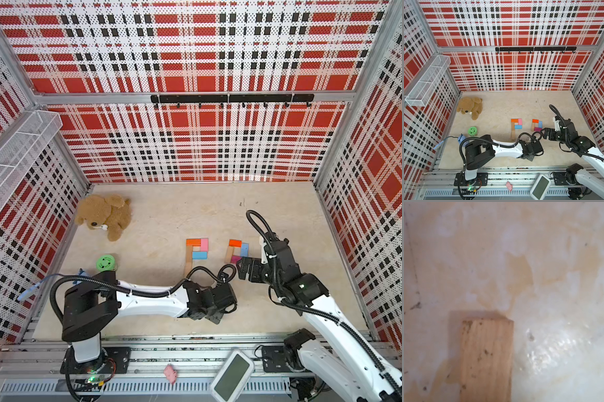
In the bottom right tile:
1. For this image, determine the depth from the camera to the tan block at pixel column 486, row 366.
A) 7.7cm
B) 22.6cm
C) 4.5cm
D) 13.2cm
A
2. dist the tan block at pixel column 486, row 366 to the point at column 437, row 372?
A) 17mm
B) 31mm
B
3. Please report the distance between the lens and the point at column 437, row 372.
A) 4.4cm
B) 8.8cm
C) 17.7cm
B
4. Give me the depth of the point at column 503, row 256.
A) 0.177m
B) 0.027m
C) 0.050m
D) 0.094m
D
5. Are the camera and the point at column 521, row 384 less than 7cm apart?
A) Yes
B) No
B
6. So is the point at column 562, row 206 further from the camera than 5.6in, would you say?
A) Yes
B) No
B
